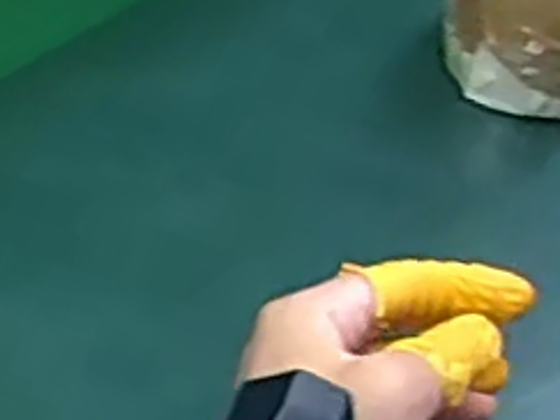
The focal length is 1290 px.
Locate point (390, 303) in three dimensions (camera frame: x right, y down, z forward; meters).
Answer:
(0.035, 0.030, 0.414)

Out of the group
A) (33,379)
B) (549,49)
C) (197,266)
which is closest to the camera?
(33,379)

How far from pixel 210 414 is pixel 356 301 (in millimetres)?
73

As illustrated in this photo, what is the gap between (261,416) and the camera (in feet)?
1.060

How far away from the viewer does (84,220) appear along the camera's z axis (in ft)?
1.648

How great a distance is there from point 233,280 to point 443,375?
12.9cm

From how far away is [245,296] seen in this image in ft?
1.584

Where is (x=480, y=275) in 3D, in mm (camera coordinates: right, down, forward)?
(65, 21, 427)

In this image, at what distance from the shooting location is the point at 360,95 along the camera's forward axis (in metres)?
0.582

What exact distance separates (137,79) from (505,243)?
0.170 meters

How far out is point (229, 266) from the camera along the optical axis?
0.496 m

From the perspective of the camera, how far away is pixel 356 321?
1.321 feet

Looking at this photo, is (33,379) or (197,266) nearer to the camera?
(33,379)

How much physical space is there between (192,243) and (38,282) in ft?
0.211

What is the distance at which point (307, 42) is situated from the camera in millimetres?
592

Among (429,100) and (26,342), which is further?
(429,100)

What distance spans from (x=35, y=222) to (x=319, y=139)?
13.2 centimetres

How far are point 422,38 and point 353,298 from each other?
0.233 metres

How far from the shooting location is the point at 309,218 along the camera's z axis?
522mm

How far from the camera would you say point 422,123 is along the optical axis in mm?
578

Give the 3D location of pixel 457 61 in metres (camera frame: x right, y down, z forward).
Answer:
(0.079, -0.066, 0.582)

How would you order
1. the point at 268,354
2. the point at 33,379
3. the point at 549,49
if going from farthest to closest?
the point at 549,49 → the point at 33,379 → the point at 268,354

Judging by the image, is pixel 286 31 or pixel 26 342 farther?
pixel 286 31
